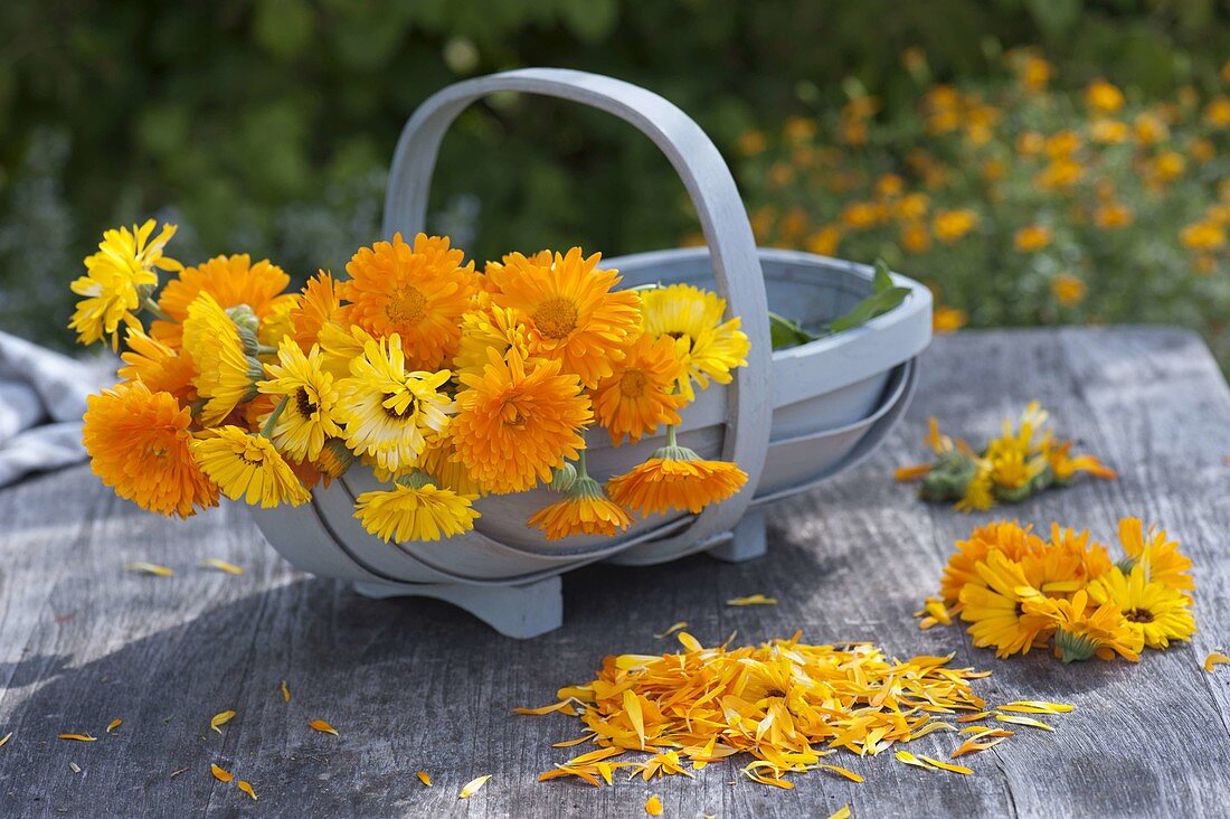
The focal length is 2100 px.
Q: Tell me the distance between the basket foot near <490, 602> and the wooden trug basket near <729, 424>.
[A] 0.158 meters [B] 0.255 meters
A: A
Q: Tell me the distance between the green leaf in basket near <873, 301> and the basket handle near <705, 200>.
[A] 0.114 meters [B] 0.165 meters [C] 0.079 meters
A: B
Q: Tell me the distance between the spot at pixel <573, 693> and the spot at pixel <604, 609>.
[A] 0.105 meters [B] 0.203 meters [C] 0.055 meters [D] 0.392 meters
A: A
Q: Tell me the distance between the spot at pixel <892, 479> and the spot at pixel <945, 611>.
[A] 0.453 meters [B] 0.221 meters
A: B
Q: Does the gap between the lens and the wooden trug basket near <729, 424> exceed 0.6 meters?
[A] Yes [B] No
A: A
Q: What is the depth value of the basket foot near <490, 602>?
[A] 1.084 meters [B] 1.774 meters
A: A
